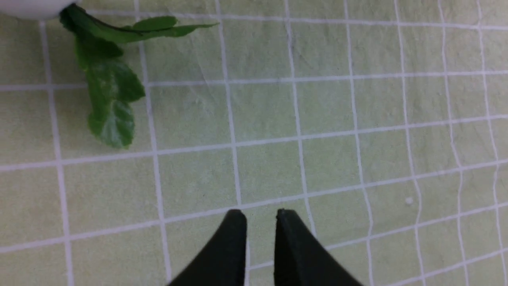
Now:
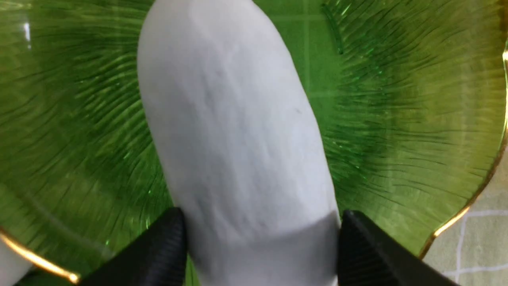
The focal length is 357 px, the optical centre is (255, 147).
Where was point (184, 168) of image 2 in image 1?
out of view
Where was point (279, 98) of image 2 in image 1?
out of view
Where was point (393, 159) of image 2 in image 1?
out of view
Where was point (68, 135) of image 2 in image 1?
out of view
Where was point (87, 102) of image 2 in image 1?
out of view
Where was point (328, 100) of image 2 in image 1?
out of view
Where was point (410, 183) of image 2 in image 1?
out of view
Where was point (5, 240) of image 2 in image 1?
out of view
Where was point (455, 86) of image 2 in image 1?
out of view
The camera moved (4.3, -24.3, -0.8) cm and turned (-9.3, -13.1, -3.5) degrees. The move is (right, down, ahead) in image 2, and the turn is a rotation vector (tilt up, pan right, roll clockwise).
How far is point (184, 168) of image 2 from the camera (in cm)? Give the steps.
Match in image 1: out of view, so can't triangulate
Estimated depth ~ 9.8 cm
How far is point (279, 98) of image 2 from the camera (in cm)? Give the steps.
Match in image 1: out of view, so can't triangulate
Estimated depth ~ 9.5 cm
